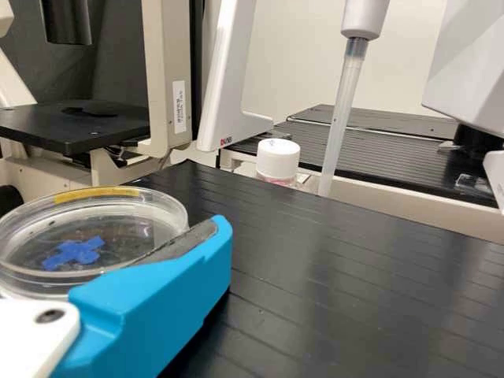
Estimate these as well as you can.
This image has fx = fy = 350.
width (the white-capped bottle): 4.0cm
